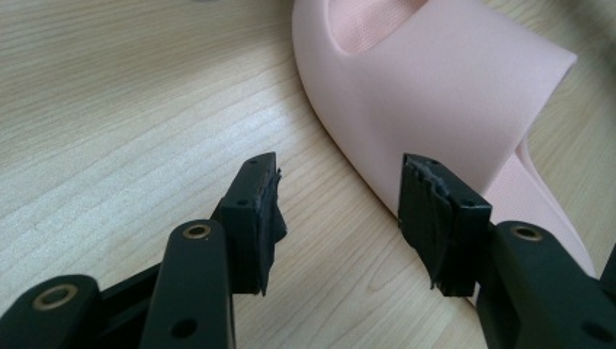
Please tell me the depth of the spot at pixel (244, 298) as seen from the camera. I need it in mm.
Approximately 138 mm.

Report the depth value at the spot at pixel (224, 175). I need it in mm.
That's 149 mm.

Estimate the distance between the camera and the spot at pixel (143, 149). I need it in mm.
I'd say 138 mm.

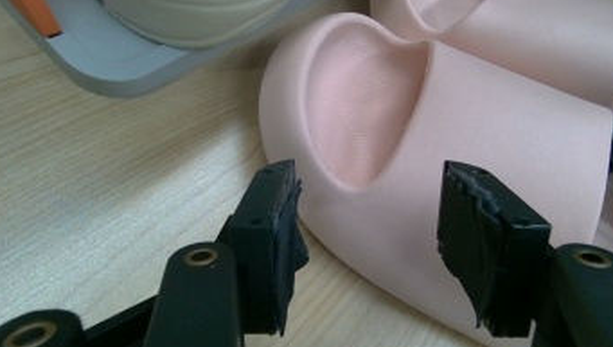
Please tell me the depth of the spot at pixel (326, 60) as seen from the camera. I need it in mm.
Approximately 171 mm.

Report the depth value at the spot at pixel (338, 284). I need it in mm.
That's 169 mm.

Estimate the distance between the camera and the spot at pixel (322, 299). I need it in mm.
I'd say 164 mm.

